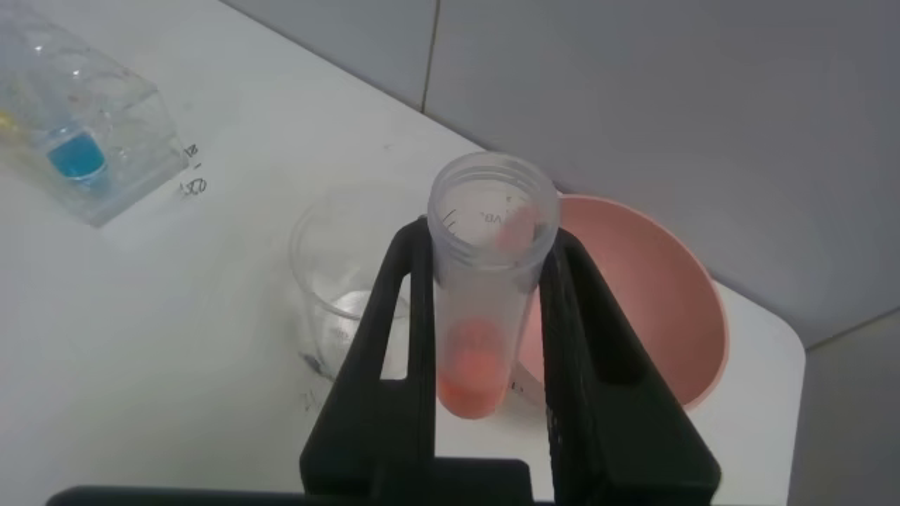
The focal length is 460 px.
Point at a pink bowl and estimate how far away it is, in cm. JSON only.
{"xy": [654, 274], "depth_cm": 31.9}
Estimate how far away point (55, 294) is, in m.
0.29
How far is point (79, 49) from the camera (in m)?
0.31
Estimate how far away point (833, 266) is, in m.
0.33
